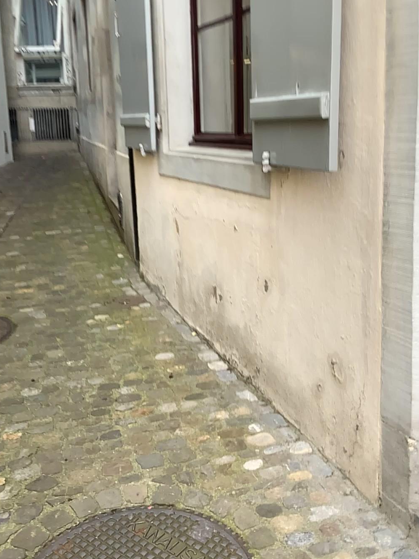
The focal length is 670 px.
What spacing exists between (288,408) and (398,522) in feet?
2.34

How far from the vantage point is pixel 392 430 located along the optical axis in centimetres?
209

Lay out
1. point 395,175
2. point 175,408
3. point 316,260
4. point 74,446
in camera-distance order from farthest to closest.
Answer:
1. point 175,408
2. point 74,446
3. point 316,260
4. point 395,175

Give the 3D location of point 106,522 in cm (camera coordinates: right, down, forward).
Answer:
(-33, 78, 220)

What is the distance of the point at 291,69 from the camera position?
2246 millimetres

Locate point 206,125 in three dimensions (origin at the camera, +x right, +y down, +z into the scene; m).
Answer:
(-0.02, -0.95, 4.10)

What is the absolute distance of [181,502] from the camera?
228 cm

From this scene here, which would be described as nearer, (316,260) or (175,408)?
(316,260)

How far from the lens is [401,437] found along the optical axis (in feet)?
6.73

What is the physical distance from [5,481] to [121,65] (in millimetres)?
2579

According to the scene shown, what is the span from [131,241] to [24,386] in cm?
204

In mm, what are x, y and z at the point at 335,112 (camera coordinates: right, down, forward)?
(384, -506, 2019)

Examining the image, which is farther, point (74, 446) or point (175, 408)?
point (175, 408)

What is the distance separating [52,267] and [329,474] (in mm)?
2975

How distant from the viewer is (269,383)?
290 cm

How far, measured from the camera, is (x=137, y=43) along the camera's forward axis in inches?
153

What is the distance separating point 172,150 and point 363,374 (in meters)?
1.93

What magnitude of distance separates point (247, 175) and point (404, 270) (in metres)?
1.04

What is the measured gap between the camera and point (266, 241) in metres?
2.70

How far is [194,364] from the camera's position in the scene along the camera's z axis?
128 inches

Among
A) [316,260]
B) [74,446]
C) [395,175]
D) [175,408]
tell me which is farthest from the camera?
[175,408]

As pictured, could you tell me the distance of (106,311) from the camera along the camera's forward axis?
396 cm
